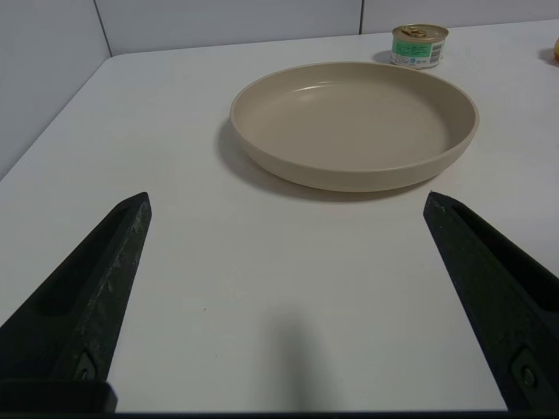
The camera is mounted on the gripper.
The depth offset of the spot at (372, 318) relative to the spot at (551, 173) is -96 millimetres.
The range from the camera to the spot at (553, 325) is 74 millimetres.
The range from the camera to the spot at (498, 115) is 376 millimetres.
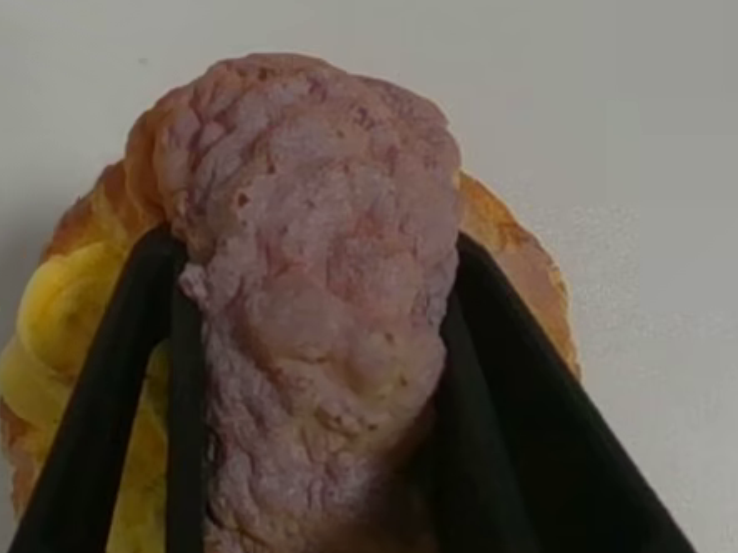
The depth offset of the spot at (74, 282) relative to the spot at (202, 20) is -94 millimetres.
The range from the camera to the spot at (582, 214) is 219 millimetres.
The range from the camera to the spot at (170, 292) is 108 millimetres.
